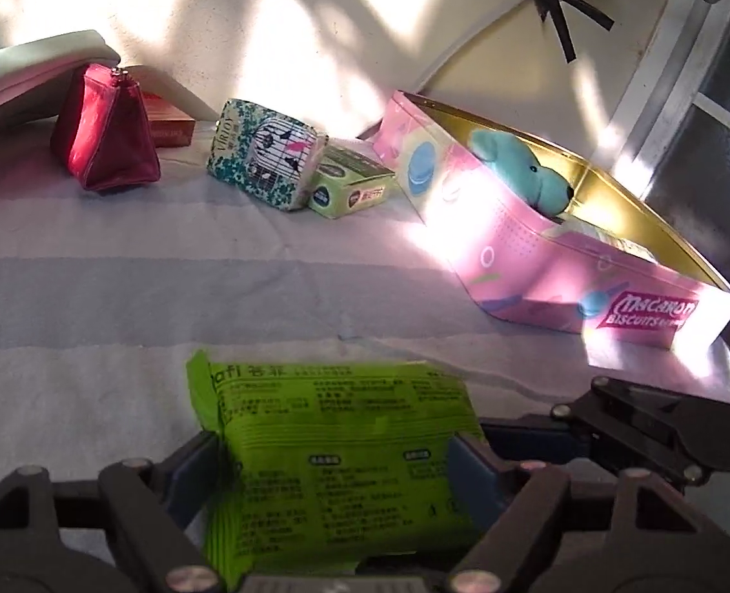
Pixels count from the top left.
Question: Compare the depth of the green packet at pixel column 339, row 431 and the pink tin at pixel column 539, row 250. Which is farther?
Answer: pink tin

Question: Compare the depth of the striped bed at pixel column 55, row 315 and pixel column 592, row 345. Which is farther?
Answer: pixel column 592, row 345

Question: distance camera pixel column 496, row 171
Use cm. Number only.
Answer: 31.0

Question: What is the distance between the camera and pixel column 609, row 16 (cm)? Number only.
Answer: 52.8

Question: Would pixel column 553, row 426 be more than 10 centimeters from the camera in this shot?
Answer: yes

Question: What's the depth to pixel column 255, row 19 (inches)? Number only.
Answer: 15.1

